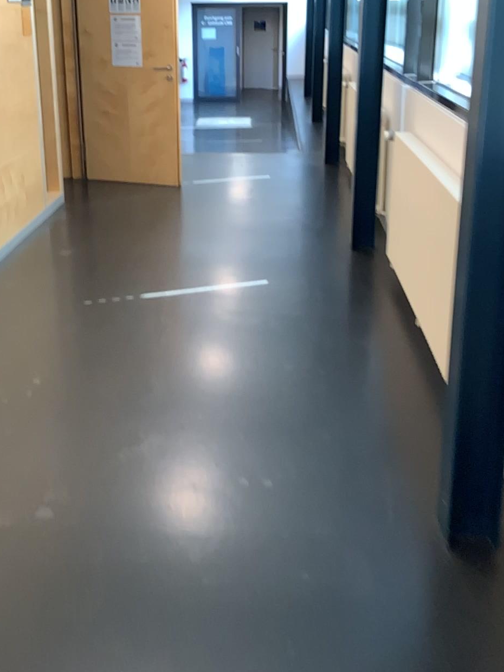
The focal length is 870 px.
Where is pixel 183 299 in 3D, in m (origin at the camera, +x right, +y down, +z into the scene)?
(-0.38, -0.20, 4.72)

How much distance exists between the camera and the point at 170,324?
440 centimetres

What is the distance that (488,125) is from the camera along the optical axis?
2.28 meters

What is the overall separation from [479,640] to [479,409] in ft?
2.05

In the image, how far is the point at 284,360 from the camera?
4.02 metres

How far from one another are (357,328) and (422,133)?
1045mm

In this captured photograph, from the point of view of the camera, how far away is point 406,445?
3.28 meters

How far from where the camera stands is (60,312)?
4573 mm

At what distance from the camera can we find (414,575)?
257 centimetres

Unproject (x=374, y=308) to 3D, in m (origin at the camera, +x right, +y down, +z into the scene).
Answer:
(0.66, -0.15, 4.69)

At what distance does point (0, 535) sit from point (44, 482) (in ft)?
1.04

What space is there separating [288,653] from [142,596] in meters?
0.45

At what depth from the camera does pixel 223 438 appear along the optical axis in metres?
3.33

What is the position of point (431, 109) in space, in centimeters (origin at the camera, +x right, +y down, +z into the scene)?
(90, -114, 433)

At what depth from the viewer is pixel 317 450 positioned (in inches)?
128

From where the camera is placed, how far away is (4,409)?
3532mm
